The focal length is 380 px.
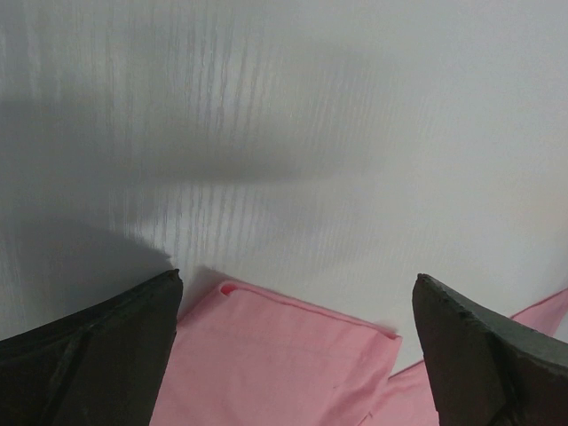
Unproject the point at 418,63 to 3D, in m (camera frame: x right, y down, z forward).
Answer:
(0.060, -0.067, 0.166)

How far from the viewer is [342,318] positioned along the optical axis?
215 mm

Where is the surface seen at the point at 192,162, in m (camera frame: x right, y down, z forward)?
(-0.031, -0.017, 0.133)

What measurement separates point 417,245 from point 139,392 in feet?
0.556

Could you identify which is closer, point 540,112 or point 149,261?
point 149,261

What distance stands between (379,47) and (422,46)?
2.6 centimetres

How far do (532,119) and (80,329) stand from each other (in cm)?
27.0

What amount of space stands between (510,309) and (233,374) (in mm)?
309

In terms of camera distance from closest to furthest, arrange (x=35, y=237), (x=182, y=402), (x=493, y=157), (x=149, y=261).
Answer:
(x=35, y=237), (x=149, y=261), (x=182, y=402), (x=493, y=157)

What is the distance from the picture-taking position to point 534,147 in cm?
25.3

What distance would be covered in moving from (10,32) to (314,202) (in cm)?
11.4

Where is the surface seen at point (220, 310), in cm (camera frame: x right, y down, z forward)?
(-2.7, 4.2, 16.7)

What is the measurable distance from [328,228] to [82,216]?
101 mm

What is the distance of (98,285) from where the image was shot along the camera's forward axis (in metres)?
0.134

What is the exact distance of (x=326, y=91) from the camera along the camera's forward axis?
148 mm

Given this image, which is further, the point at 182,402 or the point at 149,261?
the point at 182,402

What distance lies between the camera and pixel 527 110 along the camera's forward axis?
0.750ft

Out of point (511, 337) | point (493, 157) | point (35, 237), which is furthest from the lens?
point (493, 157)

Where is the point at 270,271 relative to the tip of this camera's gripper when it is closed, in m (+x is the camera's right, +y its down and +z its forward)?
(-0.011, 0.000, 0.024)

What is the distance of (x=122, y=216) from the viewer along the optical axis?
0.128 m

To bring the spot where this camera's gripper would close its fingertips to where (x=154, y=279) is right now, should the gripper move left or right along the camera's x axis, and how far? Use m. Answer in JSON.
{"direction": "left", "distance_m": 0.049}

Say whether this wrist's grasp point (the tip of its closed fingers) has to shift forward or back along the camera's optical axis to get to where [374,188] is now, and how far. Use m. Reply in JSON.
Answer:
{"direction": "forward", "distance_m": 0.037}

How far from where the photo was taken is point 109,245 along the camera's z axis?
131mm

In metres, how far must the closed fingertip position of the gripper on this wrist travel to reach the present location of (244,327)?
0.047

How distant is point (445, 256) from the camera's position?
0.819ft

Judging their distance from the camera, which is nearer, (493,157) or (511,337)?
(511,337)

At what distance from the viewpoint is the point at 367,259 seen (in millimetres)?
206
